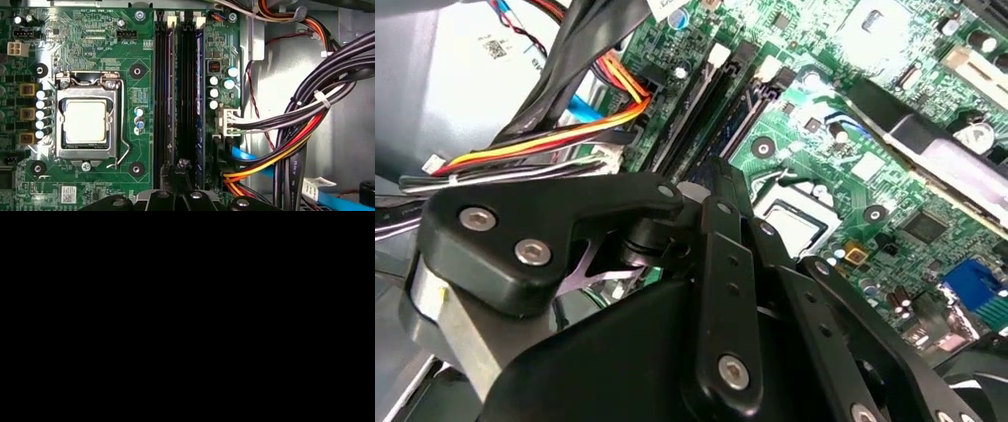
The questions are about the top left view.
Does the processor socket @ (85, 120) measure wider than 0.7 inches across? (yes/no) yes
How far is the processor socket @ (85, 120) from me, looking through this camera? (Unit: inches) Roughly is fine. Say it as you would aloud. eight inches
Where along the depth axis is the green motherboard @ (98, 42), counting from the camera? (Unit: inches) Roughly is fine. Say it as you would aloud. eight inches
